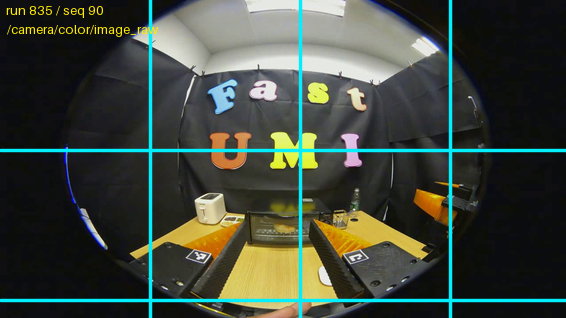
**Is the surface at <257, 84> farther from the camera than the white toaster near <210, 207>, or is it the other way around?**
surface at <257, 84>

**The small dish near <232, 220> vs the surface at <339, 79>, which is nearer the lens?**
small dish near <232, 220>

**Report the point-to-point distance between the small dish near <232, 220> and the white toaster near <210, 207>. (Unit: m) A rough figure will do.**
0.16

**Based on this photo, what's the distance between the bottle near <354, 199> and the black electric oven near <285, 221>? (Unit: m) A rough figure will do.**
0.48

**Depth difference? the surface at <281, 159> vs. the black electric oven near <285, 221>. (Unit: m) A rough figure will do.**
0.49

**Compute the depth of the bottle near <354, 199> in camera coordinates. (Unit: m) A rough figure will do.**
0.72

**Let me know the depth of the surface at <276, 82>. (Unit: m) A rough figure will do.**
1.00

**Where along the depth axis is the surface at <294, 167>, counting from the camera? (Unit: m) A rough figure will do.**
0.97

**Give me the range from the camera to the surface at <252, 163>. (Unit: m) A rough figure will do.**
0.95

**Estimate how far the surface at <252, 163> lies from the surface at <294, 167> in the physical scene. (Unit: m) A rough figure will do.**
0.29

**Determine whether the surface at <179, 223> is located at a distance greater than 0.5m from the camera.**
Yes

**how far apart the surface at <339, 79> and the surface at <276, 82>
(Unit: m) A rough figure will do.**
0.58

